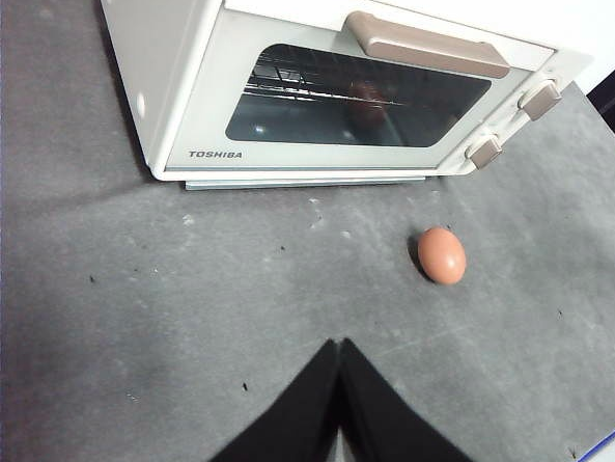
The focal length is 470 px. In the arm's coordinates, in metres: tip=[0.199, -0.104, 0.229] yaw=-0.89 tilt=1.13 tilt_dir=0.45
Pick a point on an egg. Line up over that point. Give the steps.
Egg: pixel (441, 253)
Where the gripper would land: below the picture
Offset right in the picture ~ 0.195 m
Offset up in the picture ~ 0.233 m
Picture right, in the arm's axes = (cos(yaw), sin(yaw)) = (cos(-0.89), sin(-0.89)) = (0.629, -0.777)
Picture up, in the arm's axes = (-sin(yaw), cos(yaw)) = (0.777, 0.629)
Move = offset right * picture right + offset up * picture up = 0.195 * (0.629, -0.777) + 0.233 * (0.777, 0.629) = (0.304, -0.005) m
Target = tip + move = (0.199, -0.104) + (0.304, -0.005) = (0.503, -0.109) m
Length of the move = sqrt(0.304**2 + (-0.005)**2) = 0.304 m
Lined up before the move (within 0.02 m)? 0.304 >= 0.02, so no
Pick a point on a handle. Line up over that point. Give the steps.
Handle: pixel (384, 39)
Where the gripper would land: below the picture
Offset right in the picture ~ 0.030 m
Offset up in the picture ~ 0.204 m
Picture right, in the arm's axes = (cos(yaw), sin(yaw)) = (cos(-0.89), sin(-0.89)) = (0.629, -0.777)
Picture up, in the arm's axes = (-sin(yaw), cos(yaw)) = (0.777, 0.629)
Move = offset right * picture right + offset up * picture up = 0.030 * (0.629, -0.777) + 0.204 * (0.777, 0.629) = (0.177, 0.105) m
Target = tip + move = (0.199, -0.104) + (0.177, 0.105) = (0.376, 0.001) m
Length of the move = sqrt(0.177**2 + 0.105**2) = 0.206 m
Lined up before the move (within 0.02 m)? 0.206 >= 0.02, so no
